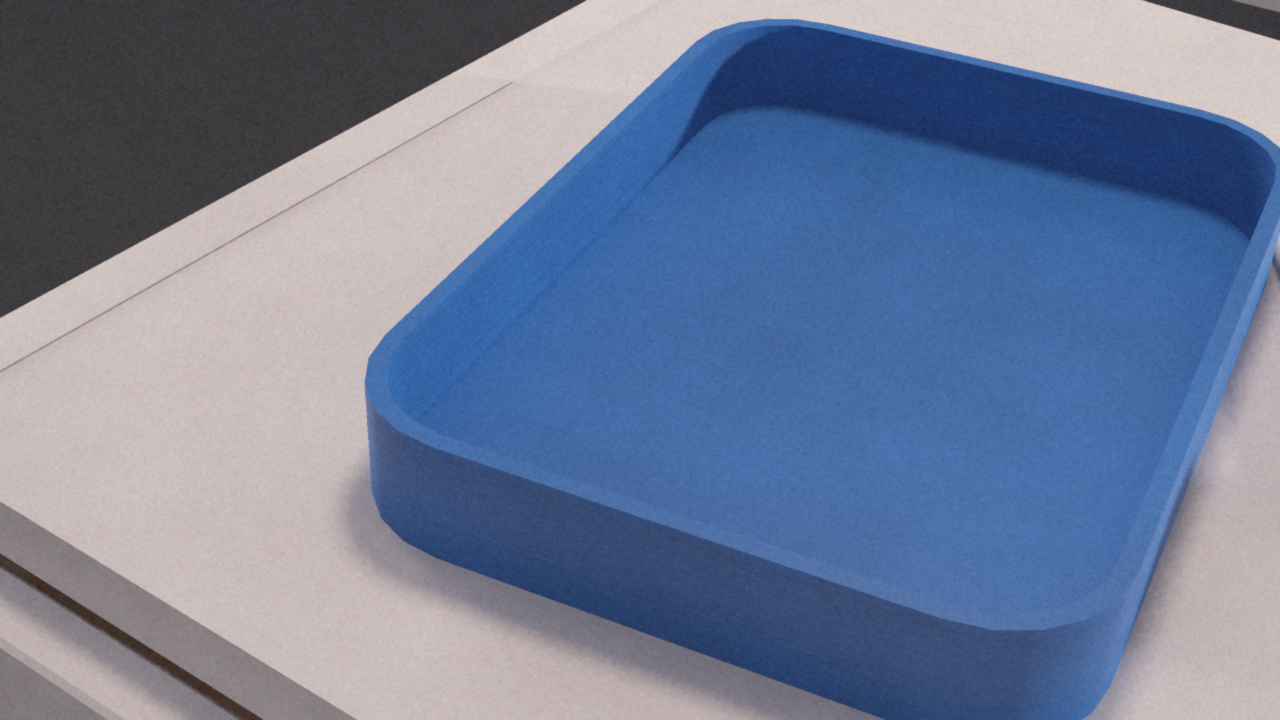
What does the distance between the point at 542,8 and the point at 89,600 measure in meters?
2.932

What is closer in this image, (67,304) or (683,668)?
(683,668)

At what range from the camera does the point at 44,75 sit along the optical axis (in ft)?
9.521

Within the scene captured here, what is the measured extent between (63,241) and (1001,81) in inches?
90.80

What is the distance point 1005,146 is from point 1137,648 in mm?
139

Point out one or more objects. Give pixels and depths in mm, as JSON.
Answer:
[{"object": "tray", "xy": [843, 369], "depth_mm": 321}]

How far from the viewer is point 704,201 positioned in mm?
365

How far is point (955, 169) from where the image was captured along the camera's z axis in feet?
1.239

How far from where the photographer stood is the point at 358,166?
1.235 ft

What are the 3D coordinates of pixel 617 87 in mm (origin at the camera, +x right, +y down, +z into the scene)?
(-5, -59, 409)

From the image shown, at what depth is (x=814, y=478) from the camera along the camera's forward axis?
0.296 meters

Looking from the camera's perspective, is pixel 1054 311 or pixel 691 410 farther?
pixel 1054 311

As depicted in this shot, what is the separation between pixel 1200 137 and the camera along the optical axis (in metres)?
0.362

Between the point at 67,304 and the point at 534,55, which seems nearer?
the point at 67,304

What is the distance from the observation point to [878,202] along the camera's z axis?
366 mm

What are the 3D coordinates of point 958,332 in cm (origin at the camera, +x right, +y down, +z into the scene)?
(5.6, -0.5, 33.1)

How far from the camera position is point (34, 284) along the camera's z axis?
95.75 inches

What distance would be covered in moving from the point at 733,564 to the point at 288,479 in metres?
0.080
